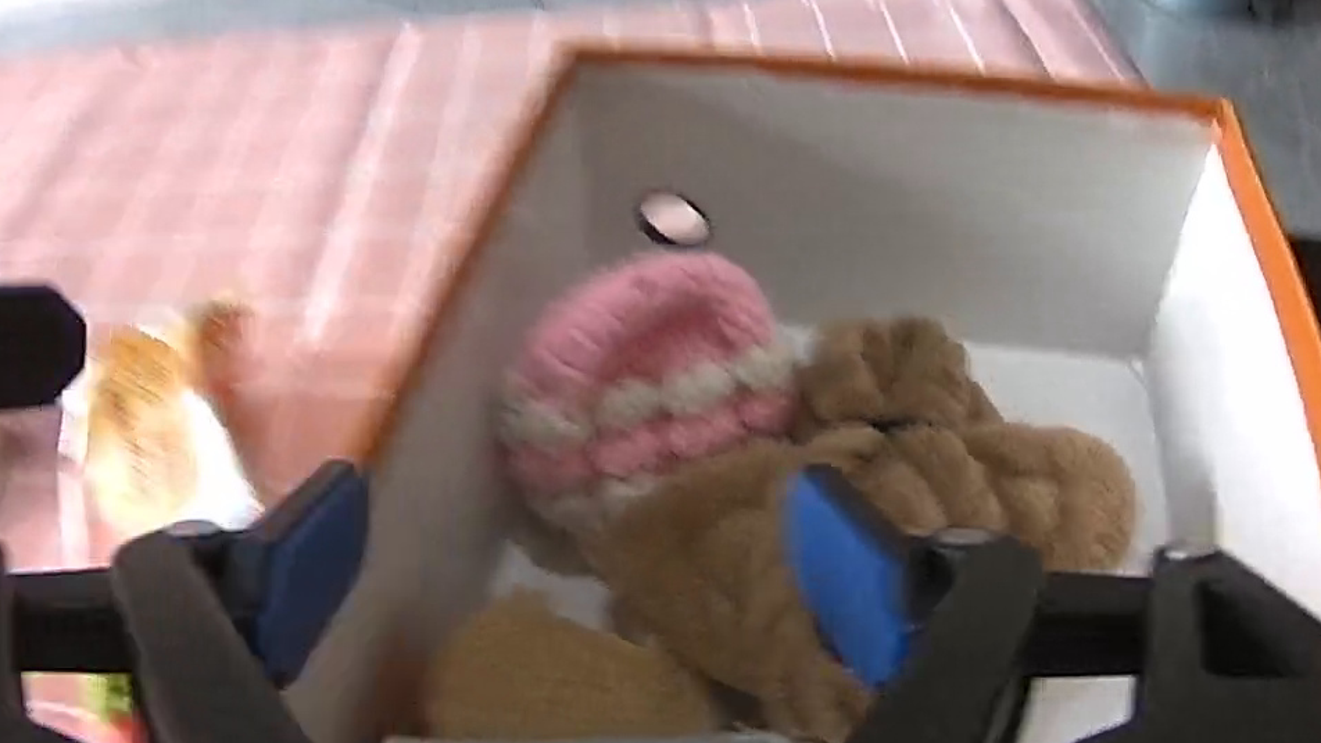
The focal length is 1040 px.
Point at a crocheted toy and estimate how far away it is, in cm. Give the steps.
Location: (655, 368)
Opposite edges: (506, 453), (770, 311)
Size in the image = √((770 - 506)² + (453 - 311)²) = 300 px
True size ≈ 8.3 cm
Depth = focal length · true size / size in the image = 1040 · 8.3 / 300 = 28.8 cm
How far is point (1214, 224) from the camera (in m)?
0.278
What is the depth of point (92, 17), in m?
1.642
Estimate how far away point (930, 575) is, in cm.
9.4
